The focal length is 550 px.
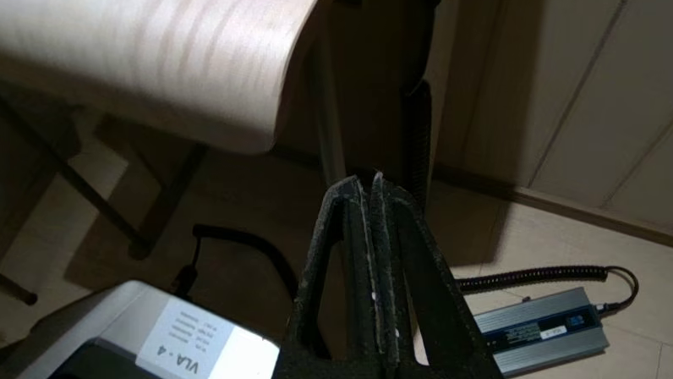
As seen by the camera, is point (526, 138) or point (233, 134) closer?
point (233, 134)

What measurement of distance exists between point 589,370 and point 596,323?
8.0cm

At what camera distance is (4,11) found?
0.30 metres

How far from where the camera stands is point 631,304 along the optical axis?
946 millimetres

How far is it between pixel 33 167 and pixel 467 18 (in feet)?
3.28

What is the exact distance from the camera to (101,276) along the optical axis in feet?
3.53

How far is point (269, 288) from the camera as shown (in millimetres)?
1047

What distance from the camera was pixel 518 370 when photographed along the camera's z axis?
912mm

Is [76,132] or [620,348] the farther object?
[76,132]

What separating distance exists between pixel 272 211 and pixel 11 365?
53.7 cm

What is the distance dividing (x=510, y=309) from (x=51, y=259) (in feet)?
2.99

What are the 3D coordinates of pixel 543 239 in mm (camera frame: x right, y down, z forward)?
(380, 93, 1006)

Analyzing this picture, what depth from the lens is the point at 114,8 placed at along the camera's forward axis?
0.944 feet

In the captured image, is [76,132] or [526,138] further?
[76,132]

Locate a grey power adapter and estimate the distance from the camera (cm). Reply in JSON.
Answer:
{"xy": [533, 331], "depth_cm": 93.0}

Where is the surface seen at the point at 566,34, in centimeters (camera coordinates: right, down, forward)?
(27.5, -18.5, 66.2)

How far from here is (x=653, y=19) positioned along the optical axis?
590 millimetres

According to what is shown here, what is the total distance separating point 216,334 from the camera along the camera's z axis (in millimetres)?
716
